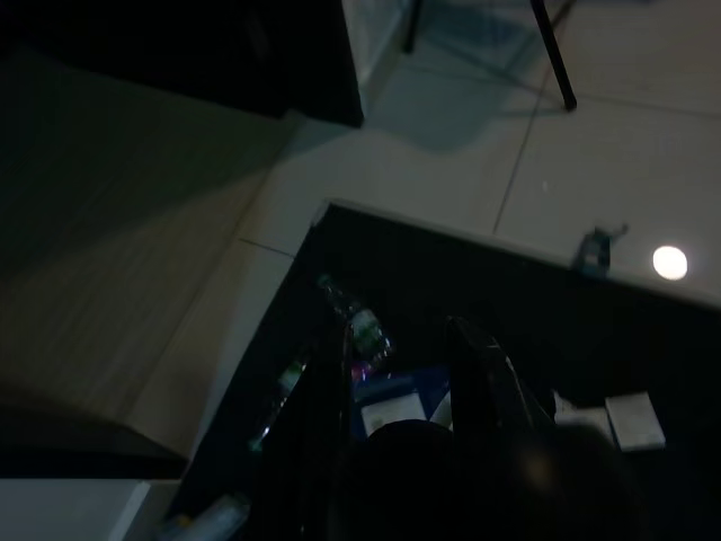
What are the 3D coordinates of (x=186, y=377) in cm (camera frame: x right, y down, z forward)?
(-32.0, 19.3, 84.6)

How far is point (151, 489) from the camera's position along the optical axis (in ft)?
2.294

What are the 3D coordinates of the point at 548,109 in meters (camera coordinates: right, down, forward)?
(0.396, -0.342, 0.968)

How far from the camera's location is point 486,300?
805mm

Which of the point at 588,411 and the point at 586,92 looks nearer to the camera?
the point at 588,411

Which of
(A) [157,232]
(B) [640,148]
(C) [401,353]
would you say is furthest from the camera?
(A) [157,232]

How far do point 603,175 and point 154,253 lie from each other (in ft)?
3.024

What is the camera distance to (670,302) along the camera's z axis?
2.447ft

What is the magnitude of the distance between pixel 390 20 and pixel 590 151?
515 millimetres

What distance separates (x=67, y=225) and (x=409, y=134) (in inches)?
31.85

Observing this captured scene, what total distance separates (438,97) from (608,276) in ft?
1.754

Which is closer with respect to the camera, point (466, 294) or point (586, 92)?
point (466, 294)

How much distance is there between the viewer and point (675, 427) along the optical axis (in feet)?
2.190

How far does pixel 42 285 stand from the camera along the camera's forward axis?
998mm

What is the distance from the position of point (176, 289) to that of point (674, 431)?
89.4cm

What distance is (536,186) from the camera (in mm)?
893

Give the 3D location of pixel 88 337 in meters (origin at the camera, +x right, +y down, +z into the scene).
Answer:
(-0.544, 0.131, 0.920)

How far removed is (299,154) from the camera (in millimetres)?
1032

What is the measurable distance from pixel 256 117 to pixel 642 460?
1023mm

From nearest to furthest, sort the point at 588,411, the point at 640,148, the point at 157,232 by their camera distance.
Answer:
the point at 588,411, the point at 640,148, the point at 157,232

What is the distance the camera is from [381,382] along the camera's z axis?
73.8cm

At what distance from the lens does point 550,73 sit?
1010 millimetres
